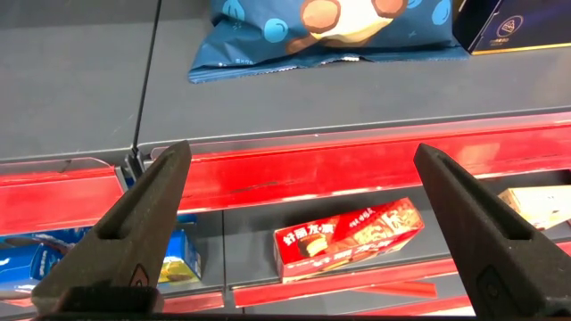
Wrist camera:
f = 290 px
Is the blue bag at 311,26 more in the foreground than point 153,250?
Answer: no
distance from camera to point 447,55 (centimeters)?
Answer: 22.6 centimeters
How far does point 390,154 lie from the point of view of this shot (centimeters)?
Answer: 18.9 centimeters
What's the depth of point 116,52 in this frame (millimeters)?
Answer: 220 millimeters
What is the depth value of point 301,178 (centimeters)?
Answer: 19.0 centimeters
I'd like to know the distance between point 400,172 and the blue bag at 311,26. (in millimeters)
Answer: 113 millimeters
